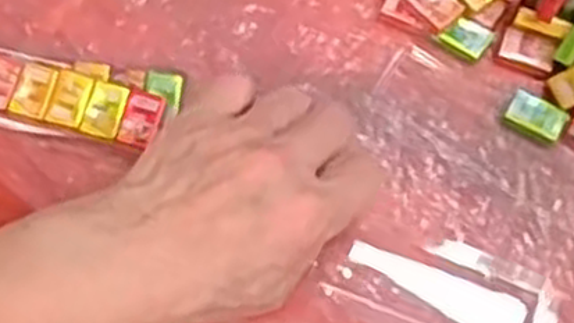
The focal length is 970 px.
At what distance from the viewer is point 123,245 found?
34.9 centimetres

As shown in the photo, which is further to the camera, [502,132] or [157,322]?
[502,132]

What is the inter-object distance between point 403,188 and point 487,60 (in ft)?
0.243

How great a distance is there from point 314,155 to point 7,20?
0.559ft

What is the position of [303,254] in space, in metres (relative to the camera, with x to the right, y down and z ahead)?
(0.006, 0.035, 0.370)

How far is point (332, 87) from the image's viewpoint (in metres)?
0.457

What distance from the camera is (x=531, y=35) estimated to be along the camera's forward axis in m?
0.465

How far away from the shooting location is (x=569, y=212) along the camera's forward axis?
1.469 ft

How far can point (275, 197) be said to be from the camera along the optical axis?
361 mm

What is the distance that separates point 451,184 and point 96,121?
16.3cm

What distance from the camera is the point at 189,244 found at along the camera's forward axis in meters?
0.354

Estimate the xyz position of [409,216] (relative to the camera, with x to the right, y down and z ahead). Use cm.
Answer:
(5.4, 2.5, 44.3)

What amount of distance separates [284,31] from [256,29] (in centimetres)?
1.3

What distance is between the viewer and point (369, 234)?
439 millimetres

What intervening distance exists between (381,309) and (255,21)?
14.8 cm

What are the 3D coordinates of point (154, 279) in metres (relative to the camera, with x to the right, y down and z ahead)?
(-0.048, 0.043, 0.350)

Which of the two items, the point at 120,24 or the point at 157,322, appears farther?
the point at 120,24

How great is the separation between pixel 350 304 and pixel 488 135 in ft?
0.336

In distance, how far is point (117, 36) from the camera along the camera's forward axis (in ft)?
1.501

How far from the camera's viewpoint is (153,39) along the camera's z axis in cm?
45.8
